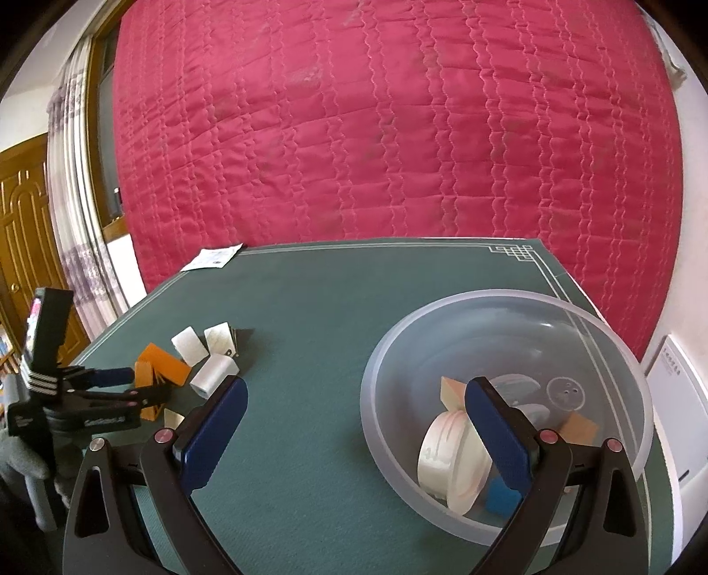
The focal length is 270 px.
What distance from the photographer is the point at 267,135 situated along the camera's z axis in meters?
0.473

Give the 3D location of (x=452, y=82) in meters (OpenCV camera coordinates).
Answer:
(0.172, -0.383, 0.342)

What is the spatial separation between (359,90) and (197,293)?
473 mm

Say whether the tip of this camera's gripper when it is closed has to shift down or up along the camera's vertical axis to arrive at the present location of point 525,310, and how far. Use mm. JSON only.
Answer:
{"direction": "up", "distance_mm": 26}

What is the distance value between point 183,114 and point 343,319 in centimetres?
68.1

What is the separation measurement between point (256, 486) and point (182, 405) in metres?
0.122

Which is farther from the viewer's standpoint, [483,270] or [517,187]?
[517,187]

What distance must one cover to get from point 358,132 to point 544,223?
39.5cm

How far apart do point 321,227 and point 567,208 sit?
20.01 inches

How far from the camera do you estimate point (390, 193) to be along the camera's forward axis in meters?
0.483

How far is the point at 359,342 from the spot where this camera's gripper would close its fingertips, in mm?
138

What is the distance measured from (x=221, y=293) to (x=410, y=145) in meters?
0.418

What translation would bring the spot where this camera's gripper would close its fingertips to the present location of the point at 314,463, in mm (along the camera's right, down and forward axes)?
(-28, 74, 30)

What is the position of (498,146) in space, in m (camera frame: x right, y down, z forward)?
(0.256, -0.274, 0.381)

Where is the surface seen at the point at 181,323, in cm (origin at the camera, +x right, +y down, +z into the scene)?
(-25.8, 3.6, 34.5)

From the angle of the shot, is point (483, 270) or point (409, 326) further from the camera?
point (483, 270)

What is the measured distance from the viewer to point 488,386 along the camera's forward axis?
91 millimetres

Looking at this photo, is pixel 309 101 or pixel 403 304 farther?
pixel 309 101

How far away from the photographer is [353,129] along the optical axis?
0.436 metres

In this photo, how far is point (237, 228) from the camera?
0.590 m

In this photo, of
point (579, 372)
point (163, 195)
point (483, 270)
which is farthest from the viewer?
point (163, 195)

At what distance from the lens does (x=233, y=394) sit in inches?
3.63

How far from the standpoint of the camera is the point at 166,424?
0.551 feet

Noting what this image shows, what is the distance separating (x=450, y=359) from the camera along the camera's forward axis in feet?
0.719

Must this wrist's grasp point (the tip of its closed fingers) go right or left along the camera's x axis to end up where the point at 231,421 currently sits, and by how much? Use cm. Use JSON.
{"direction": "left", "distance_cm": 4.8}

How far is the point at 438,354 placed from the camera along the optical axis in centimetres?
22.5

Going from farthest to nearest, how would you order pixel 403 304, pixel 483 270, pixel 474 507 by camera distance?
pixel 483 270 → pixel 403 304 → pixel 474 507
